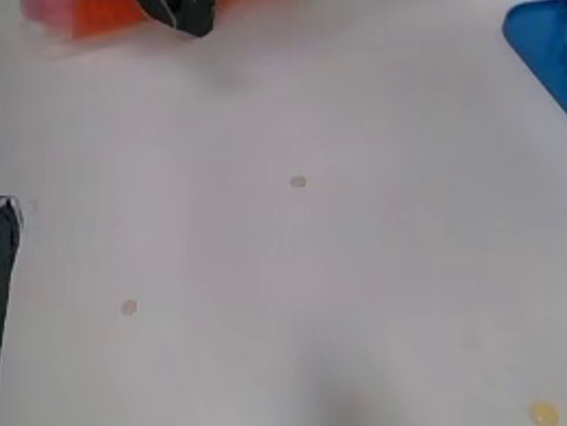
* **the point at (x=118, y=88) camera distance:** 26.7 cm.
* **the point at (x=370, y=68) camera depth:** 28.7 cm.
* **the point at (x=337, y=61) z-depth:** 28.7 cm.
* **more distant: the point at (x=311, y=94) or the point at (x=496, y=329):** The point at (x=311, y=94).
* **3D distance between the point at (x=505, y=153) and the point at (x=496, y=329):** 6.9 cm.
* **point-to-point distance the point at (x=376, y=205)–the point at (x=337, y=61):** 6.5 cm.
* **Euclidean the point at (x=370, y=68)–the point at (x=311, y=94):** 2.6 cm.
* **the point at (x=505, y=153) observed depth:** 26.6 cm.
